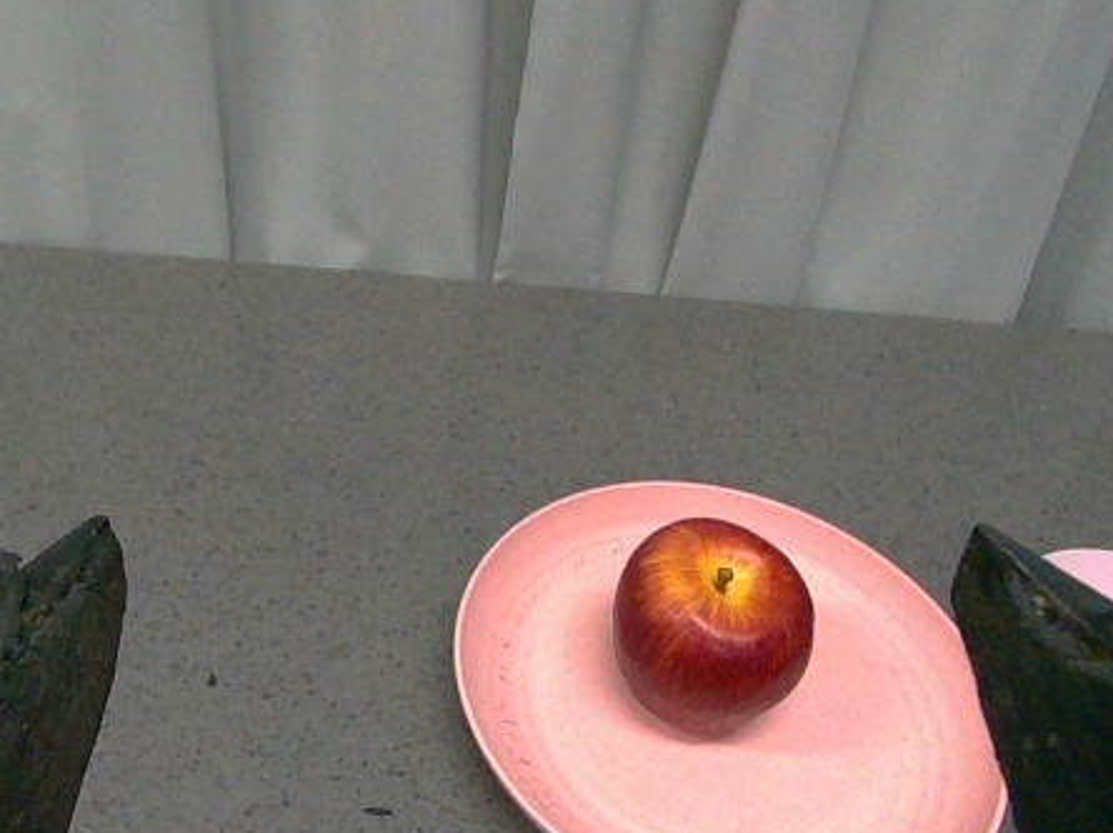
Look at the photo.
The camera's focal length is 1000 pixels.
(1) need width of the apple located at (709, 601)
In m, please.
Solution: It measures about 0.08m.
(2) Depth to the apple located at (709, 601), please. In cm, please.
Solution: The camera is 38cm from the apple located at (709, 601).
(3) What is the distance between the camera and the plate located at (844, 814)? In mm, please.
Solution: Roughly 387mm.
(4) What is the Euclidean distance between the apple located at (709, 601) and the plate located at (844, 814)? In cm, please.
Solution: The distance is about 10cm.
